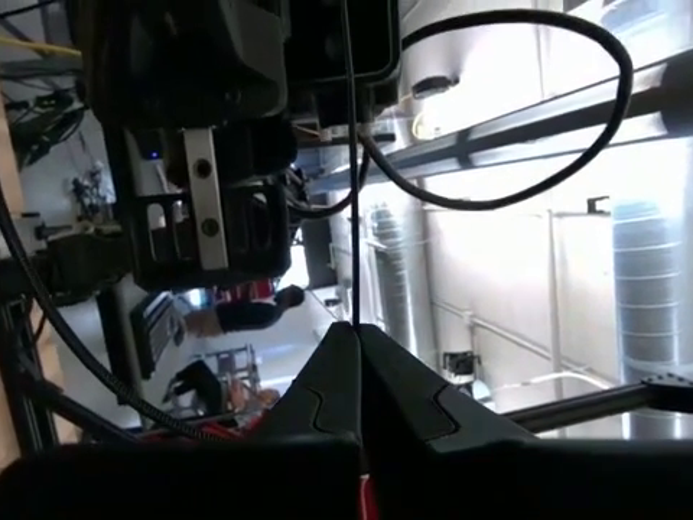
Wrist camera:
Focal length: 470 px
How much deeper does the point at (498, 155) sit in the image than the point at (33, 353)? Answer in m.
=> 1.42 meters.
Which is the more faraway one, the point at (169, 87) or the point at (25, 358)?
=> The point at (25, 358).
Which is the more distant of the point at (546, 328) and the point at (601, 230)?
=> The point at (546, 328).
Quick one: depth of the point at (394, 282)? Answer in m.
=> 4.20 meters.
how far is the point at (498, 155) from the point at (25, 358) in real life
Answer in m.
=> 1.90 meters.
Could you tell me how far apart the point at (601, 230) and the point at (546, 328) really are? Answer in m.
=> 0.74 meters.
